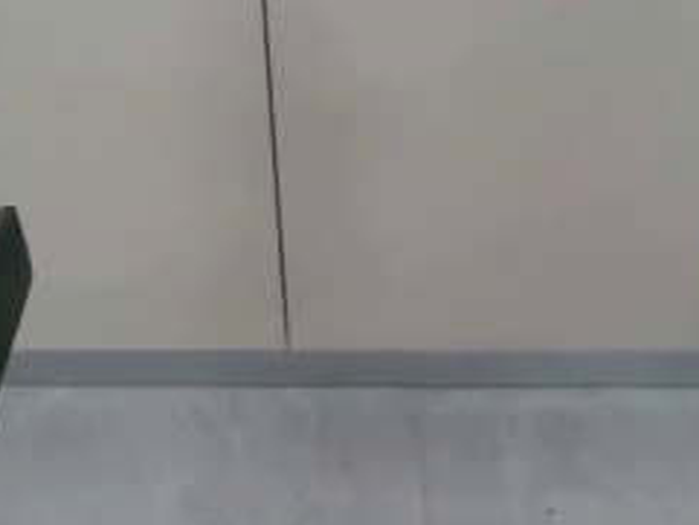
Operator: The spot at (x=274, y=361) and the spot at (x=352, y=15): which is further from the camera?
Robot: The spot at (x=274, y=361).
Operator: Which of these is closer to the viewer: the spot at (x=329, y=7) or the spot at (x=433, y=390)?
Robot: The spot at (x=329, y=7).
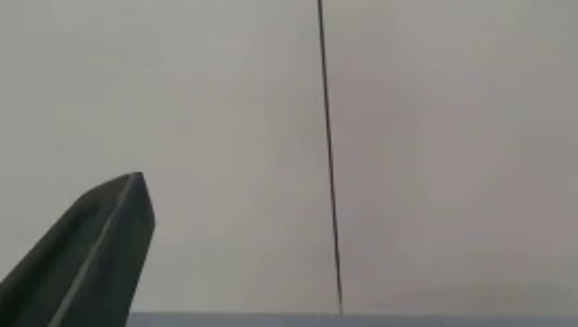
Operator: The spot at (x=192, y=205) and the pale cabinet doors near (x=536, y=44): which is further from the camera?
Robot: The spot at (x=192, y=205).
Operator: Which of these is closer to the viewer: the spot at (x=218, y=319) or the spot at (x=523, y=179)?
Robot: The spot at (x=523, y=179).
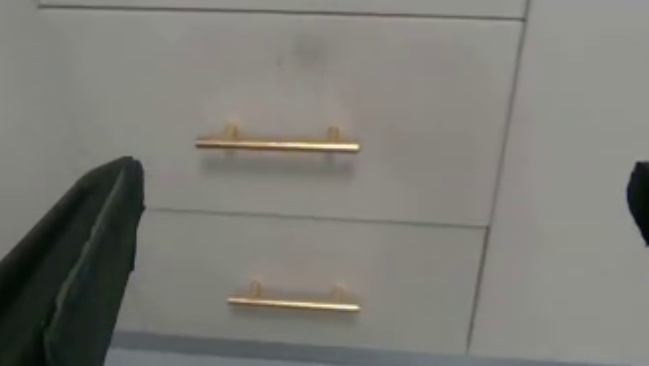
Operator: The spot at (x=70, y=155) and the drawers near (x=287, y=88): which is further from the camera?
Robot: The spot at (x=70, y=155).
